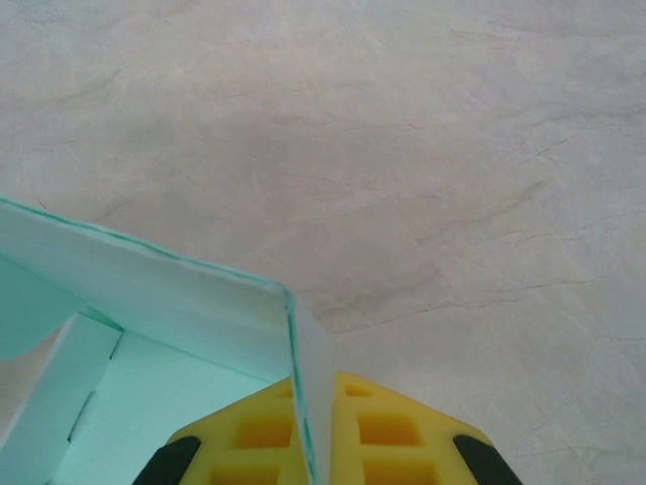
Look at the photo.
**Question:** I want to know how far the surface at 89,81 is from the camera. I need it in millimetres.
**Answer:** 343 millimetres

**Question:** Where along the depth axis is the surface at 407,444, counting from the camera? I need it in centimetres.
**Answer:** 7.0 centimetres

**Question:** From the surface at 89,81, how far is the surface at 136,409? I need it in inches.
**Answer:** 11.2 inches

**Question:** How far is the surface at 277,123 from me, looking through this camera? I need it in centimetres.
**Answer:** 30.1 centimetres

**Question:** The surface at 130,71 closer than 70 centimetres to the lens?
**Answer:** Yes

